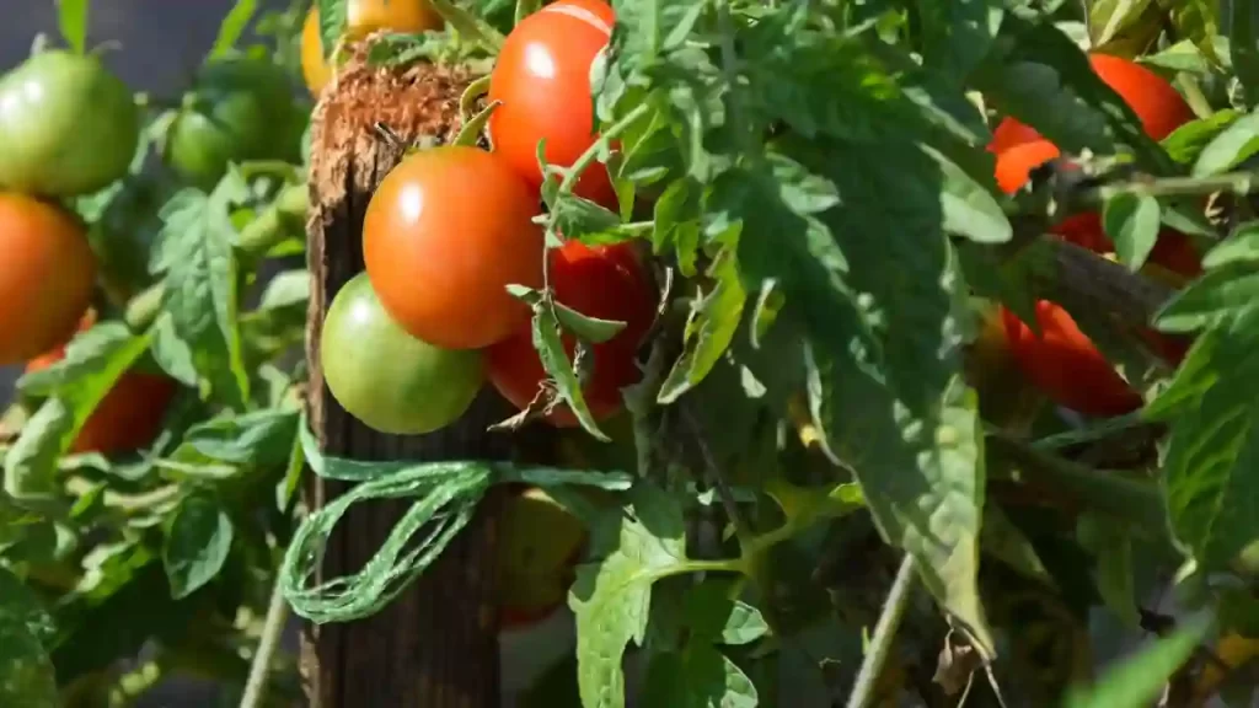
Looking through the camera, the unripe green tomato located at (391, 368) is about 56.4 centimetres away.
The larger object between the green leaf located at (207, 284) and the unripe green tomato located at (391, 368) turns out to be the green leaf.
